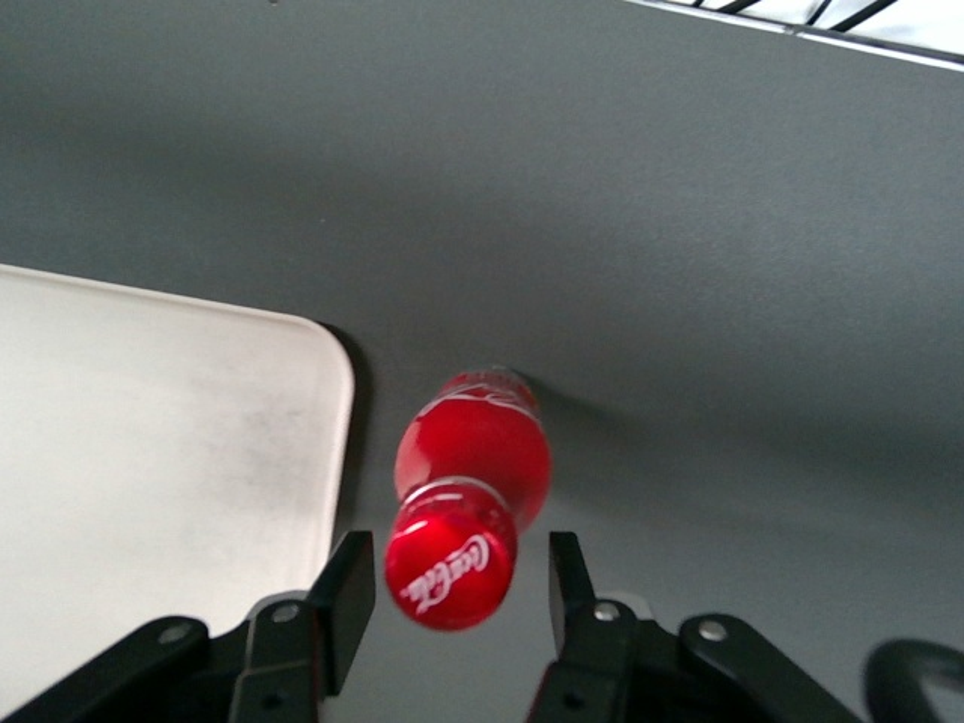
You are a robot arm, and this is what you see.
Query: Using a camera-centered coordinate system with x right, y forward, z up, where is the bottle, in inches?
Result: (-0.1, 5.9, -0.8)
